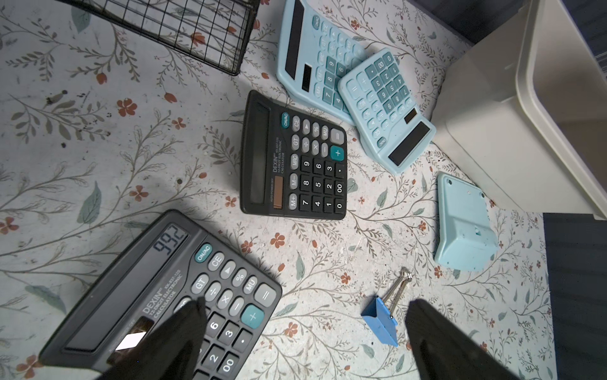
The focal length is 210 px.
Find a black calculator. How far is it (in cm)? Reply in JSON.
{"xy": [294, 174], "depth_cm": 24.2}
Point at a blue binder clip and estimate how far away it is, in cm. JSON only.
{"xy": [376, 314], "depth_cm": 27.0}
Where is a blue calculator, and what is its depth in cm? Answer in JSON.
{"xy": [397, 132], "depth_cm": 31.0}
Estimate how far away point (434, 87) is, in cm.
40.0
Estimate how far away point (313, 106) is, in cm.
27.3
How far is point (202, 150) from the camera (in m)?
0.230
